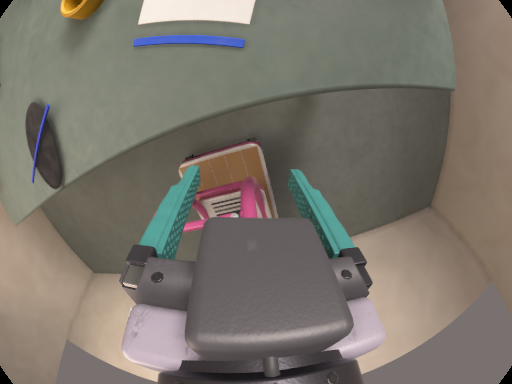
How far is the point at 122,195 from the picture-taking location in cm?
128.4

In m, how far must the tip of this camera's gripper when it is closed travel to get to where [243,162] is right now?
0.85

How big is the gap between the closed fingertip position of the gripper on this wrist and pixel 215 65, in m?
0.24

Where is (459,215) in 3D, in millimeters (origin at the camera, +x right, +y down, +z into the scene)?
(2116, 244, 1089)

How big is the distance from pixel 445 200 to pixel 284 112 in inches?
79.80

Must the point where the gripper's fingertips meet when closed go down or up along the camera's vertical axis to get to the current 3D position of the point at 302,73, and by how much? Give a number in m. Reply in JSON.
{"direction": "up", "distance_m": 0.204}

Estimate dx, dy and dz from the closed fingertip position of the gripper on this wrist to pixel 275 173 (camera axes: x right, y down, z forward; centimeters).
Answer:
(14.3, -11.1, 109.5)

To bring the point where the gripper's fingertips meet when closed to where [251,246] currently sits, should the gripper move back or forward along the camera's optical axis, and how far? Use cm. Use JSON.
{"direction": "back", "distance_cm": 12.6}

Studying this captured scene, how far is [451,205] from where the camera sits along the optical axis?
1208 mm

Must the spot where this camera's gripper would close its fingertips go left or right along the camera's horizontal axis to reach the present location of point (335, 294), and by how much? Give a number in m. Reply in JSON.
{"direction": "right", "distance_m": 0.026}

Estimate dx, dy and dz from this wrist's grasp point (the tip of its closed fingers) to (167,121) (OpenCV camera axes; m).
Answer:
(-0.165, -0.125, 0.155)

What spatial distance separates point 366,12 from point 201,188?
108.7cm

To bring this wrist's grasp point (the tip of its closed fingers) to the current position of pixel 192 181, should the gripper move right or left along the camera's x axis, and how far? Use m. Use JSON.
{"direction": "left", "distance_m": 0.038}

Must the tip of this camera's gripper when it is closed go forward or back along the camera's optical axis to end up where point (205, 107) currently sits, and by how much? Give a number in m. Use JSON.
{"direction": "forward", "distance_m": 0.148}

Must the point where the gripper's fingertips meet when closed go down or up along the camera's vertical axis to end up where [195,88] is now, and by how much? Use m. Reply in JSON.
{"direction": "up", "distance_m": 0.175}

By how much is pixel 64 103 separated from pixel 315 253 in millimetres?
590

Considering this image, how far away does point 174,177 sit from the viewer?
123.4 cm

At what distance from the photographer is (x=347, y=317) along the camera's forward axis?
0.03 metres

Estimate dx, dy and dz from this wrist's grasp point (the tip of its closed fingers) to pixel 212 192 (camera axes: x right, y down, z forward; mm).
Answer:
(-191, 17, 680)

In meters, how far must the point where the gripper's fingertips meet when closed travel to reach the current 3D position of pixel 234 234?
0.13
